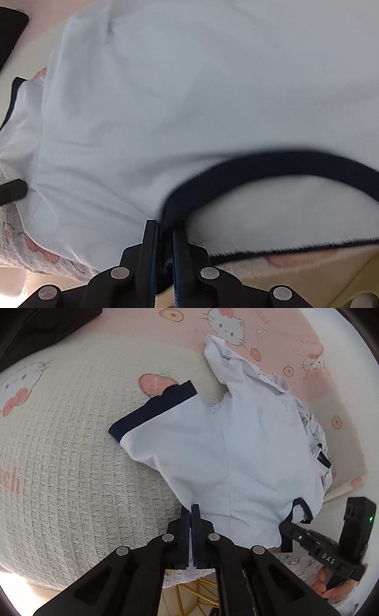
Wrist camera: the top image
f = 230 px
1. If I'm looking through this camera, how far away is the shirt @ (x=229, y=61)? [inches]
5.3 inches
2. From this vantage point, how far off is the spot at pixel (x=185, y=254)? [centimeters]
8.7 centimeters
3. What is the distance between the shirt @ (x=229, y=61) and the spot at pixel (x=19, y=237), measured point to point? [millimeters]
222 millimeters
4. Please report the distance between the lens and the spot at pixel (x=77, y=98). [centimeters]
15.4 centimeters
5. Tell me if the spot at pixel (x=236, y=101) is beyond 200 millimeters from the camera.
no
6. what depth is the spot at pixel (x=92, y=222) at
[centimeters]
13.1 centimeters
